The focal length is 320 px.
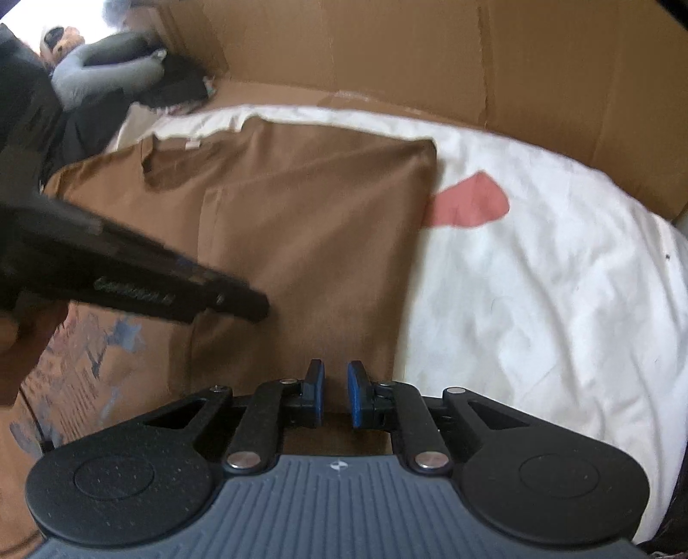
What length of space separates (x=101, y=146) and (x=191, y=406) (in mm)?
518

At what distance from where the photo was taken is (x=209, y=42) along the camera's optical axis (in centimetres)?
43.9

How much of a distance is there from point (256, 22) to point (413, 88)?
279 millimetres

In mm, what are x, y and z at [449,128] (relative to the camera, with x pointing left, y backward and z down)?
(-104, -259, -153)

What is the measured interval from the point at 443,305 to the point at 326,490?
0.15m

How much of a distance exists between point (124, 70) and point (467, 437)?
0.69 metres

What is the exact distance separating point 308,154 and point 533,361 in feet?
0.77

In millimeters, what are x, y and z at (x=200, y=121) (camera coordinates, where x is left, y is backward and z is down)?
(190, -369, -236)

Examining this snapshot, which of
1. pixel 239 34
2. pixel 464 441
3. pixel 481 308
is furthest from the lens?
pixel 239 34

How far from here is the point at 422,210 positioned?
0.21 metres

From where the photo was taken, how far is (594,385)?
13.1cm

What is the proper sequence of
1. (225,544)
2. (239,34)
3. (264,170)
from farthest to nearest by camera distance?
(239,34)
(264,170)
(225,544)

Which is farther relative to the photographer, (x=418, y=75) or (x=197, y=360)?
(x=418, y=75)

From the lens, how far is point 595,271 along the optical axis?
0.517 ft

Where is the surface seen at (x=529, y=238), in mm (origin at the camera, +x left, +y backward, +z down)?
(-128, -185, -37)

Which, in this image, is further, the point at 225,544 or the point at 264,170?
the point at 264,170

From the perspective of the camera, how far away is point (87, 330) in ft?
0.72

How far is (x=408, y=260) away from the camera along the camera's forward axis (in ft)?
0.64

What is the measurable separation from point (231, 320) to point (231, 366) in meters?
0.03

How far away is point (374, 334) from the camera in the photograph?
0.17 meters

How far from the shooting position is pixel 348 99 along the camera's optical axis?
0.35m

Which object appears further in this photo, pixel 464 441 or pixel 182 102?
pixel 182 102

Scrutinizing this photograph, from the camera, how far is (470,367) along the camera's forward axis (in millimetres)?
158
